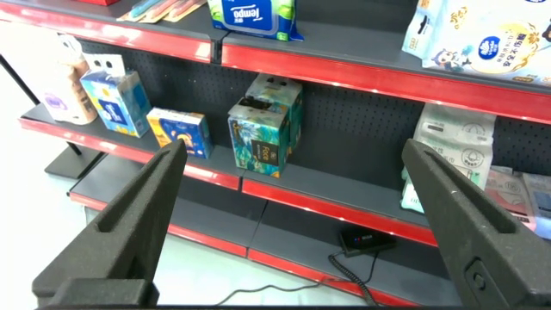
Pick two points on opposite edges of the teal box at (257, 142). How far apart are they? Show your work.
Actual size ~ 19.4 cm
Opposite edges: (255, 172), (260, 101)
Size in pixels = sqrt((260 - 255)**2 + (172 - 101)**2) = 71 px
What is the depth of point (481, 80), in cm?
42.3
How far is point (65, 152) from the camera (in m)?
1.36
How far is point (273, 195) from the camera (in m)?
0.77
